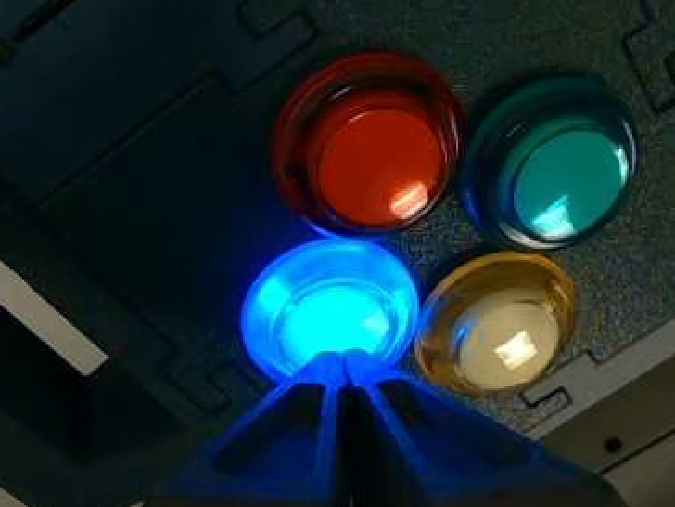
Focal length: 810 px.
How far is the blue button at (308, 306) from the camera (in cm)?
14.6
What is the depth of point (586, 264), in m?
0.155
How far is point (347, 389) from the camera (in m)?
0.121
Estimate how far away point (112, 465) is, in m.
0.159
